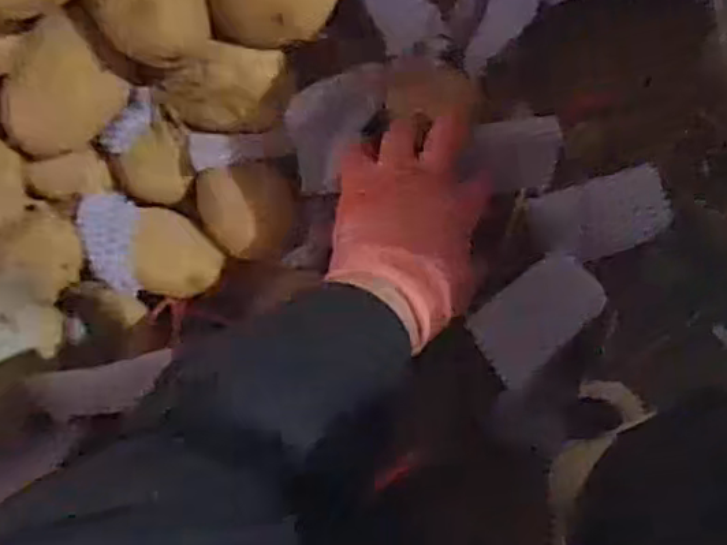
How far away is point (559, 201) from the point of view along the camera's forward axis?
1.794ft

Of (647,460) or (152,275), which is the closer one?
(647,460)

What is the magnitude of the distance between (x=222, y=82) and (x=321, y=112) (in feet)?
0.223

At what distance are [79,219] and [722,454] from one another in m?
0.427

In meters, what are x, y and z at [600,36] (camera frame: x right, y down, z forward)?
(0.167, -0.166, 0.568)

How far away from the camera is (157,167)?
1.949 feet

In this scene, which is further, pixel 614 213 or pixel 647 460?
pixel 614 213

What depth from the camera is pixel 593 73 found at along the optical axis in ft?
1.885

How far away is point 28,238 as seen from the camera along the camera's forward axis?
0.581m

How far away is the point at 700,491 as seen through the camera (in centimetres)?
44.4

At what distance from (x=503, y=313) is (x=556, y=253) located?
5.4 cm

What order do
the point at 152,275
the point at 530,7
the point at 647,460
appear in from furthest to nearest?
1. the point at 152,275
2. the point at 530,7
3. the point at 647,460

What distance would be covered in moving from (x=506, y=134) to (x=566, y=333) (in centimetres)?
13.8

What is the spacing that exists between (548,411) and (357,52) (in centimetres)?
26.5

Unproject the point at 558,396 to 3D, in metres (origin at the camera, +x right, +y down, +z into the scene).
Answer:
(0.126, 0.080, 0.527)

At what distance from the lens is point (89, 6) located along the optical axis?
523 millimetres

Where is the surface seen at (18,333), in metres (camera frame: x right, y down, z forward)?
(-0.216, 0.039, 0.582)

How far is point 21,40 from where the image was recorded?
0.540m

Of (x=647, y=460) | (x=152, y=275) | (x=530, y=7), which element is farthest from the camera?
(x=152, y=275)

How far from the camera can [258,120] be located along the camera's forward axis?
568 mm

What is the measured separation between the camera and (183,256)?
575 millimetres

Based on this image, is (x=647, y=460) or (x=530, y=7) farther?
(x=530, y=7)

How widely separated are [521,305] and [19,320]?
1.060 feet
